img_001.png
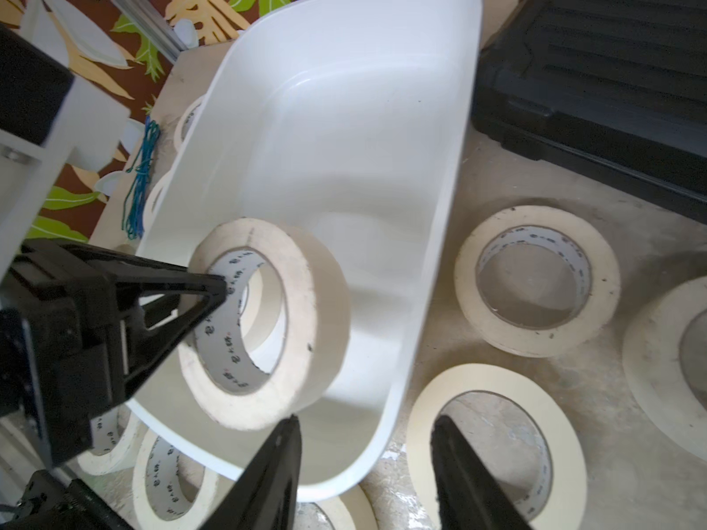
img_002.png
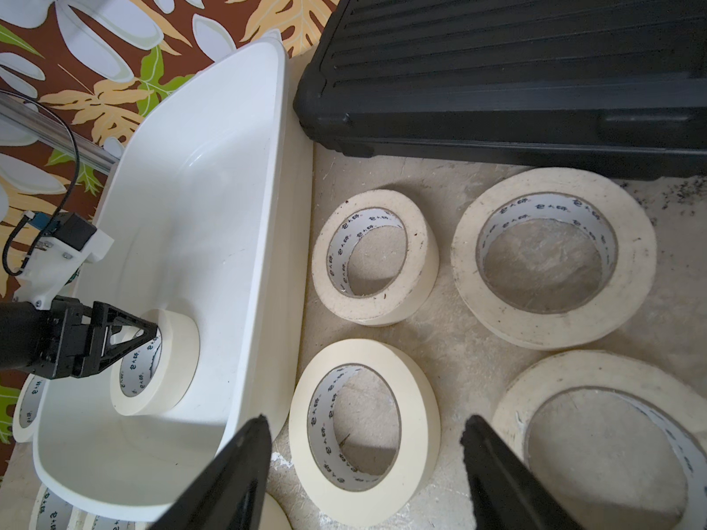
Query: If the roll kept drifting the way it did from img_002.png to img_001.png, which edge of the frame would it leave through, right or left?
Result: right
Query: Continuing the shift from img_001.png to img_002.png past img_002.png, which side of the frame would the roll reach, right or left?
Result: left
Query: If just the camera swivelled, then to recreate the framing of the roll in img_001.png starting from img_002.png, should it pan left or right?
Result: left
